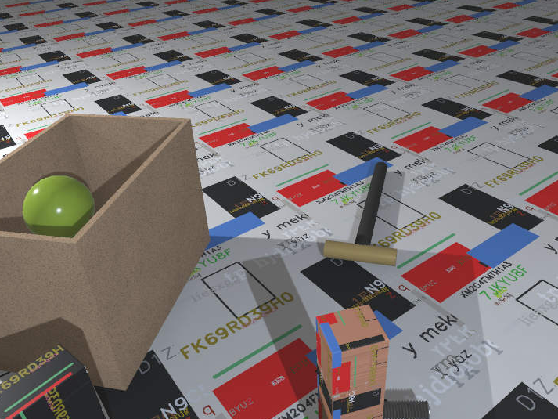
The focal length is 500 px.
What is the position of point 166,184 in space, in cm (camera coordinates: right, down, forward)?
(-14.9, -3.3, 67.0)

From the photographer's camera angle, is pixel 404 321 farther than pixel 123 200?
Yes

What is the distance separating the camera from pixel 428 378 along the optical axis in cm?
59.5

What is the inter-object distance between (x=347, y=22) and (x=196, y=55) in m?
0.681

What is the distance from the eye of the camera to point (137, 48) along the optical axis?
1882 mm

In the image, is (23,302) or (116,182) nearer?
(23,302)

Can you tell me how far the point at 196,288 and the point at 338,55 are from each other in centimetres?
116.7

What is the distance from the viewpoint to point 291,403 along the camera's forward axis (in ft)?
1.899

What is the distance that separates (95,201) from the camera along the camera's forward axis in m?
0.850

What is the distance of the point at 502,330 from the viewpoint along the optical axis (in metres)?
0.649

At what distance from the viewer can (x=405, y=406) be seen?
537 mm

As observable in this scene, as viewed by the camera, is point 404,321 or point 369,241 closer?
point 404,321

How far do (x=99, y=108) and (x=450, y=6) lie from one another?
1.621 m

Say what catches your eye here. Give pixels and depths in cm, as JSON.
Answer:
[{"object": "hammer", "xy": [365, 229], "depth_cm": 80.6}]

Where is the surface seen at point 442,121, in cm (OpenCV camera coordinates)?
(39.4, -21.3, 119.9)

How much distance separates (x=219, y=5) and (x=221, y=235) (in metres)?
1.947

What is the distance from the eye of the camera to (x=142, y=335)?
63.7cm

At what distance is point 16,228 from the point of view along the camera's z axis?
2.228ft
